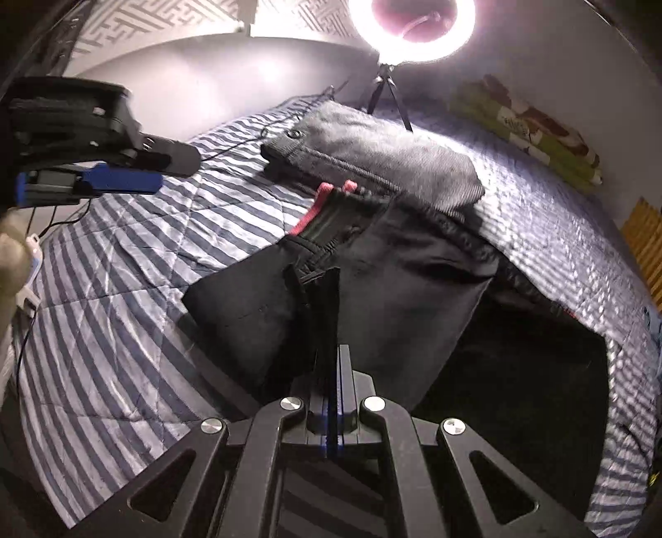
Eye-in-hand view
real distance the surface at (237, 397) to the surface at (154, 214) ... 219 millimetres
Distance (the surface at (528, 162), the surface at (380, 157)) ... 864 millimetres
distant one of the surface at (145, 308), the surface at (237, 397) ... the surface at (145, 308)
